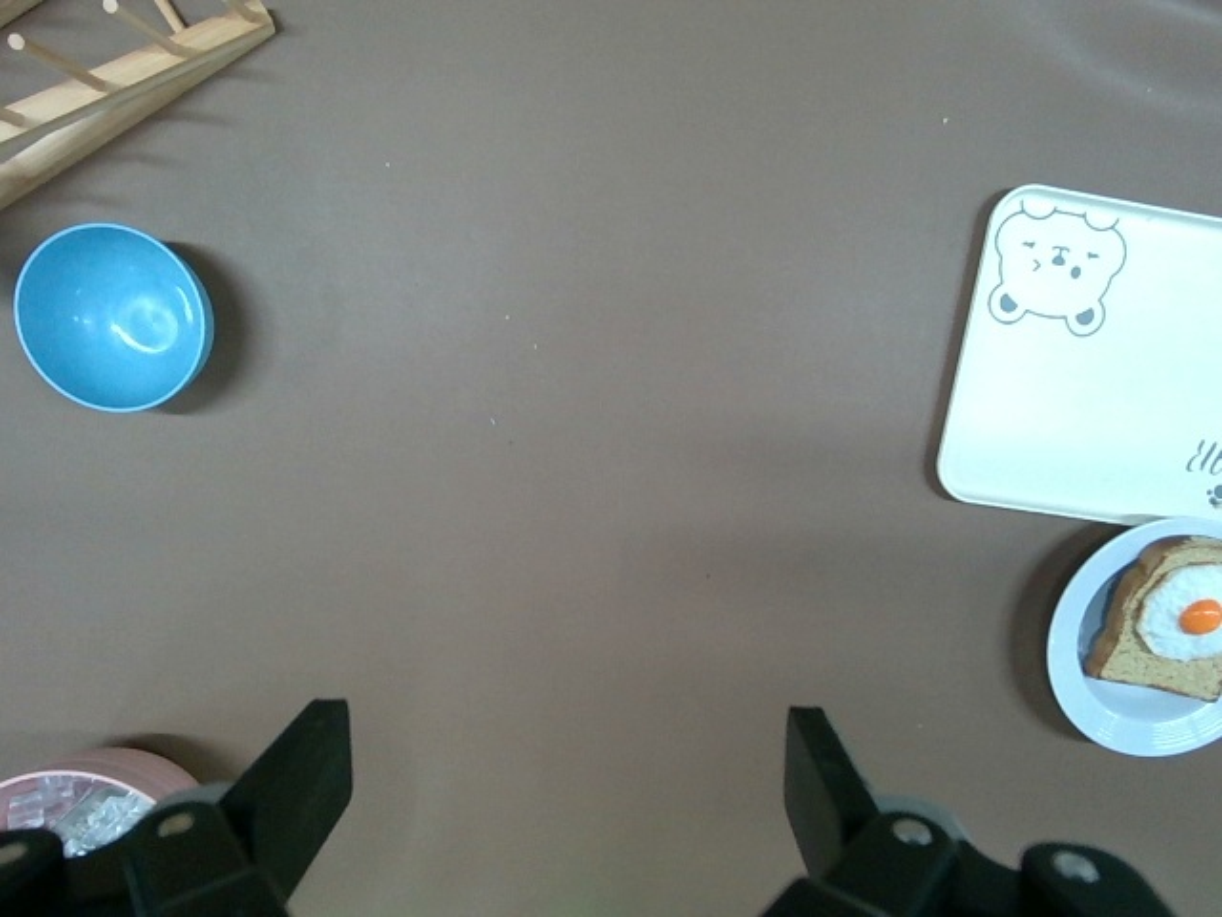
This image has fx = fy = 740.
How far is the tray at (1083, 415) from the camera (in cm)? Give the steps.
Actual span ≈ 26.9 cm
Edge pixels: (1075, 517), (1119, 201)
Span in the image = sqrt((1119 - 1075)^2 + (517 - 201)^2) = 319 px
Distance = focal length * actual span / span in the image = 740 * 26.9 / 319 = 62.4 cm
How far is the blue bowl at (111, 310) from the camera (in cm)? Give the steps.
Actual span ≈ 13.4 cm
Edge pixels: (47, 381), (174, 254)
Span in the image = sqrt((174 - 47)^2 + (381 - 254)^2) = 180 px
Distance = focal length * actual span / span in the image = 740 * 13.4 / 180 = 55.1 cm
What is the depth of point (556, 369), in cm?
60.7
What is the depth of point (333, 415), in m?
0.60
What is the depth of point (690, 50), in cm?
57.5
